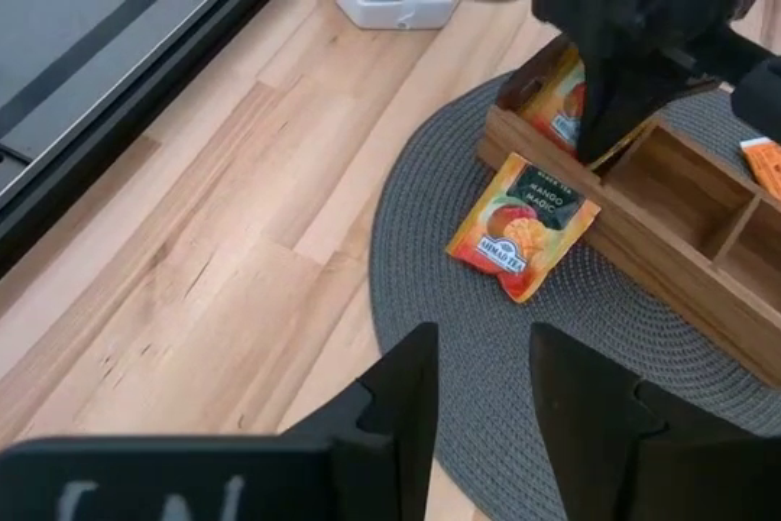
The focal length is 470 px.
Would moving the gripper 88 mm in its pointing direction leave it still before the wooden tray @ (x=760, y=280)?
yes
how much further does the gripper need to advance to be level with the orange tea sachet @ (x=531, y=216)
Answer in mm. Answer in a sentence.
It's 184 mm.
Is the orange tea sachet @ (x=531, y=216) located at the right of the gripper, in this picture?
yes
